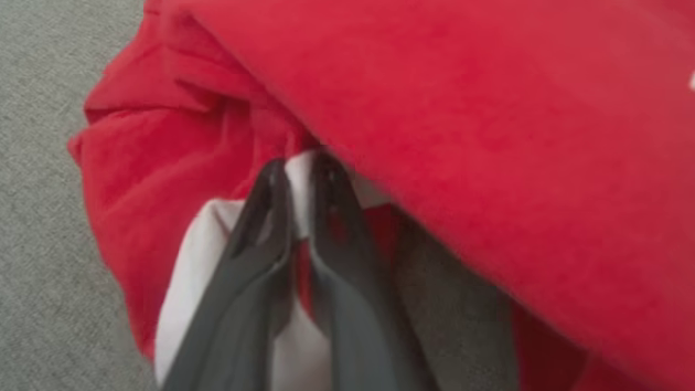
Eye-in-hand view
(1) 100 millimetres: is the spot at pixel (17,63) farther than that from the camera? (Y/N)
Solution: Y.
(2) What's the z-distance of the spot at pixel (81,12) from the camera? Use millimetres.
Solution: ~239 millimetres.
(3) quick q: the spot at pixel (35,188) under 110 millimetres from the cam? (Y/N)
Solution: N.
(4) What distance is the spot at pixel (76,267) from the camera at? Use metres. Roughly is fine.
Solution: ~0.16 metres.
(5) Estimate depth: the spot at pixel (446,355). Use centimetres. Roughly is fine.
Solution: ~12 centimetres.
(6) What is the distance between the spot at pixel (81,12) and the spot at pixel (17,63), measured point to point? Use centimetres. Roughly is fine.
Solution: ~4 centimetres.
